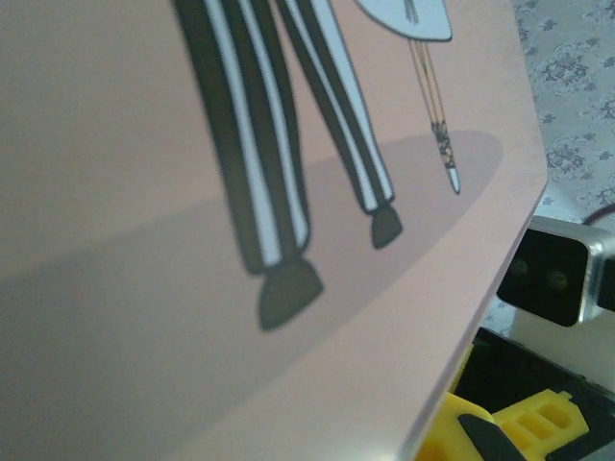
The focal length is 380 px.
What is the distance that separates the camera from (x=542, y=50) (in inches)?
19.07

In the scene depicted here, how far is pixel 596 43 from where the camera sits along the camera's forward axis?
0.461m

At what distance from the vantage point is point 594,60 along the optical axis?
46.7 centimetres

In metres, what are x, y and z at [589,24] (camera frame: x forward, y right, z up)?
(0.458, 0.340, 0.253)

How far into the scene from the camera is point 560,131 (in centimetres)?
50.5

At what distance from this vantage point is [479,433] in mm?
57

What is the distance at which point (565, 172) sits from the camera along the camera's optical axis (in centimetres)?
51.8

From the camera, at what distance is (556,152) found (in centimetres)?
51.5

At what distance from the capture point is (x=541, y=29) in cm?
47.8

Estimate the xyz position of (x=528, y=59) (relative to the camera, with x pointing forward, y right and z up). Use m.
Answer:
(0.495, 0.287, 0.229)

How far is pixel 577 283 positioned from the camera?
6.15 inches
